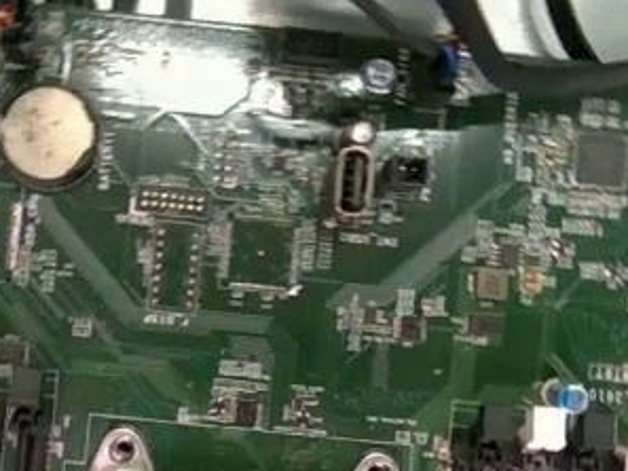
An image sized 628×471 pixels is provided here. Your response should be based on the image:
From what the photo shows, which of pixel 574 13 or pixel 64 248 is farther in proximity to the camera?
pixel 574 13

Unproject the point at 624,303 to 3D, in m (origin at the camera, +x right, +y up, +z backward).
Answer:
(0.069, -0.016, -0.198)

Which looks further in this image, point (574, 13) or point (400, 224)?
point (574, 13)

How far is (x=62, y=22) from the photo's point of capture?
18.6 centimetres

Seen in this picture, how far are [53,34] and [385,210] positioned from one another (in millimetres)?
83

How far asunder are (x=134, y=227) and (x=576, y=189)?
0.325 feet

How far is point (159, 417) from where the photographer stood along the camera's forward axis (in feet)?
0.58

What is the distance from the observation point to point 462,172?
0.20 m

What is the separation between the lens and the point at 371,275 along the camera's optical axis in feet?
0.62

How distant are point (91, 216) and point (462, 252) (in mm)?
82

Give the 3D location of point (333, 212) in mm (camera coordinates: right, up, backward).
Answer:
(4, 5, -188)

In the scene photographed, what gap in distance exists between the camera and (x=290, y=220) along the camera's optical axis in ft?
0.62

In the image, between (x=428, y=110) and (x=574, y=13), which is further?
(x=574, y=13)

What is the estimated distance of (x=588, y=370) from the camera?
195 mm

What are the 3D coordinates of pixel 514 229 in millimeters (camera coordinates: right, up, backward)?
(44, 1, -196)

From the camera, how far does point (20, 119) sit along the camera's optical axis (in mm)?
175

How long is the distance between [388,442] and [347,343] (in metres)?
0.02

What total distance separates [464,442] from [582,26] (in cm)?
10.6

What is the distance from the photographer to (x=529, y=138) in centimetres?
20.0

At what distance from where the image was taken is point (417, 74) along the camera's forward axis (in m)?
0.20

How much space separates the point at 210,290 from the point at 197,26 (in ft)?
0.19
